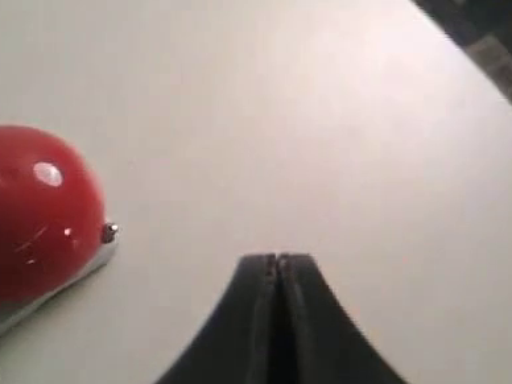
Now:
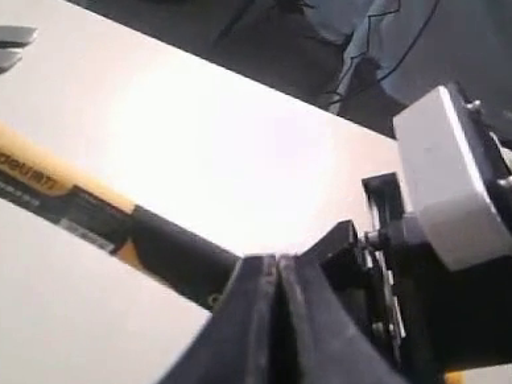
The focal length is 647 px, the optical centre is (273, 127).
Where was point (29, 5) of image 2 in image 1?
out of view
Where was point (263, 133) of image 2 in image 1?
hidden
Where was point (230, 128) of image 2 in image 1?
hidden
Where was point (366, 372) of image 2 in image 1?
on the gripper
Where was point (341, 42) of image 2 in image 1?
out of view
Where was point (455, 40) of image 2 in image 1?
out of view
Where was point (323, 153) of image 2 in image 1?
out of view
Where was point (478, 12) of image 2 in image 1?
out of view
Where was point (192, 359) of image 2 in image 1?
on the gripper
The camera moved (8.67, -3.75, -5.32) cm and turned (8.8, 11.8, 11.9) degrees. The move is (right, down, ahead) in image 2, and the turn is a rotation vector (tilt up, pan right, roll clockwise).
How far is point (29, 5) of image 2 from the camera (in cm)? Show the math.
Match in image 1: out of view, so can't triangulate
Depth by eye ≈ 68.8 cm
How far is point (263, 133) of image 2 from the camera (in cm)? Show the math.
Match in image 1: hidden, so can't triangulate
Depth by eye ≈ 68.4 cm
